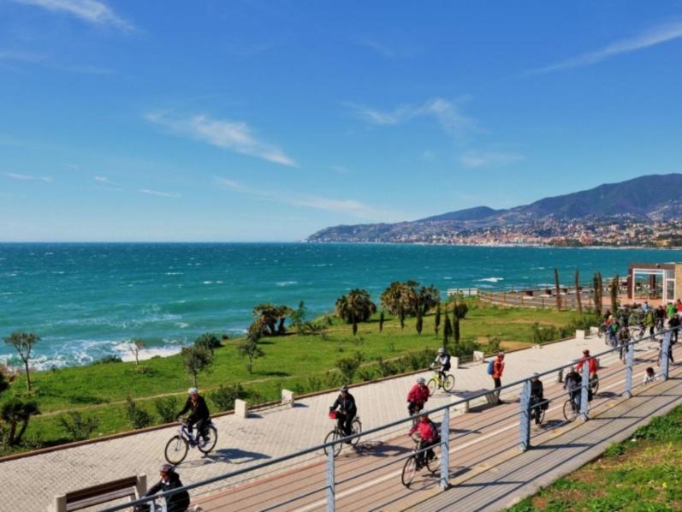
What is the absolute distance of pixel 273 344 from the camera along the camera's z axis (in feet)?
126

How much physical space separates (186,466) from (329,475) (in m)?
6.03

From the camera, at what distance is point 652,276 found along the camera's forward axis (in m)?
49.2

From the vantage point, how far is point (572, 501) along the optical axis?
7.69 meters

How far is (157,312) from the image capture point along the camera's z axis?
207ft

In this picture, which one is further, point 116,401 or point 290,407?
point 116,401

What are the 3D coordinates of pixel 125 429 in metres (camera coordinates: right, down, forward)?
(-6.85, 5.51, 17.40)

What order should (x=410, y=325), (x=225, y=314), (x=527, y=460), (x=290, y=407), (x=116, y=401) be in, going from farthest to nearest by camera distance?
(x=225, y=314)
(x=410, y=325)
(x=116, y=401)
(x=290, y=407)
(x=527, y=460)

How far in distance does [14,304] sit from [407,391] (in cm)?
6689

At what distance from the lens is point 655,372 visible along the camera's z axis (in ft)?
57.3

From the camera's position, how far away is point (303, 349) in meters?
35.0

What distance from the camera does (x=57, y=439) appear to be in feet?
53.9

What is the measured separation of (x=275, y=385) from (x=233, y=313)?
41152 millimetres

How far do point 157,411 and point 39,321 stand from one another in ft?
150

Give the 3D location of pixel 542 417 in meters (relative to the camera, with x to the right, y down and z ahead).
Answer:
(4.67, 3.75, 12.92)

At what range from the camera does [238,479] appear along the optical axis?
10688 mm

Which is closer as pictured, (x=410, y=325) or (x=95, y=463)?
(x=95, y=463)

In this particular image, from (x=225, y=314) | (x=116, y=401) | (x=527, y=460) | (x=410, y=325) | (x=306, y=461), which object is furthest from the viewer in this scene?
(x=225, y=314)

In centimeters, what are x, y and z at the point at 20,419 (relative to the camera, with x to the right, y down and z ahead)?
(-877, 449, 1494)

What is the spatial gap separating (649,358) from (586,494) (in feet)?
49.4

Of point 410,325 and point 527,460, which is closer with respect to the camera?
point 527,460

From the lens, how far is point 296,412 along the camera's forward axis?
16429mm

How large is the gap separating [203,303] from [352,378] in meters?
52.1
